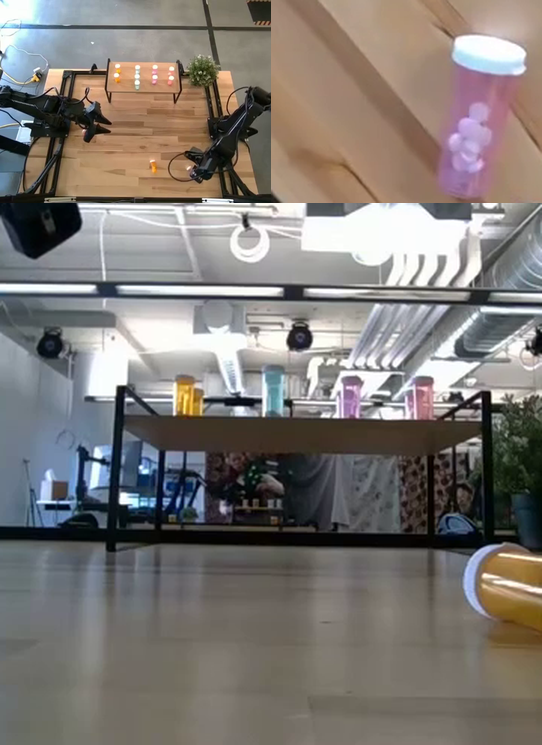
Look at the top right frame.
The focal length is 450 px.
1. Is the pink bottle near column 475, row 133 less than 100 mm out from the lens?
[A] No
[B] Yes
[A]
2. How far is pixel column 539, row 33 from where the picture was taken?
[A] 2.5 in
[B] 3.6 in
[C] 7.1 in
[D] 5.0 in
[C]
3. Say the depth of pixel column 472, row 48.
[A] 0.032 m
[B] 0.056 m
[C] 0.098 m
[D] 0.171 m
[D]
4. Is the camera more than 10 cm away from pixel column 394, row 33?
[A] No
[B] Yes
[B]
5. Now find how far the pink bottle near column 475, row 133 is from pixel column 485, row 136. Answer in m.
0.004 m.
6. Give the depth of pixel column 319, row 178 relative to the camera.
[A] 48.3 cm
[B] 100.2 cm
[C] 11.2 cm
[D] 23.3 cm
[D]
